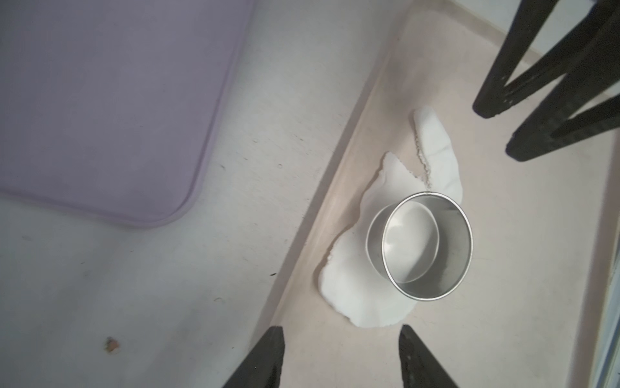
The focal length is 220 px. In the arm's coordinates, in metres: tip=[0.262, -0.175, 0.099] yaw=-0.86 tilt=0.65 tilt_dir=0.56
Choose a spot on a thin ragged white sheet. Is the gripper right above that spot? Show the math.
Thin ragged white sheet: pixel (349, 288)
Where the gripper would land: (305, 283)
Offset right in the image ~ 0.037 m
Offset up in the image ~ -0.004 m
Image right, in the arm's axes = (cos(yaw), sin(yaw)) = (cos(-0.86), sin(-0.86)) = (0.652, -0.758)
Image up, in the arm's axes = (-sin(yaw), cos(yaw)) = (0.758, 0.652)
Move = offset right * image right + offset up * image up = 0.037 * (0.652, -0.758) + (-0.004) * (0.758, 0.652) = (0.021, -0.031) m
New position = tip + move = (0.262, -0.175) + (0.021, -0.031) = (0.283, -0.206) m
Length of the move = sqrt(0.021**2 + (-0.031)**2) = 0.037 m
Lined up (within 0.02 m)? 0.037 >= 0.02, so no
